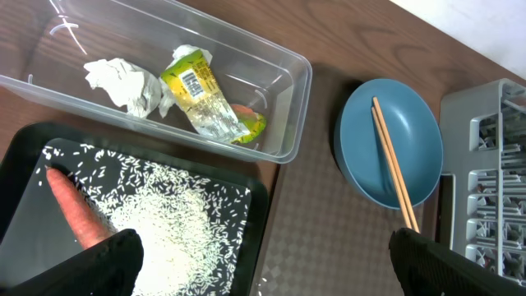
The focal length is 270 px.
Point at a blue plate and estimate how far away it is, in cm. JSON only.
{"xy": [408, 114], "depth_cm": 45.8}
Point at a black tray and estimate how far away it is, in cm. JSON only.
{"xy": [37, 134], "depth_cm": 29.2}
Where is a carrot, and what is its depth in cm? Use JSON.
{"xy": [90, 231], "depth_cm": 27.8}
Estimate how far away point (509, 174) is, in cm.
41.2
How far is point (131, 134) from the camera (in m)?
0.33
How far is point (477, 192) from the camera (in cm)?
42.9
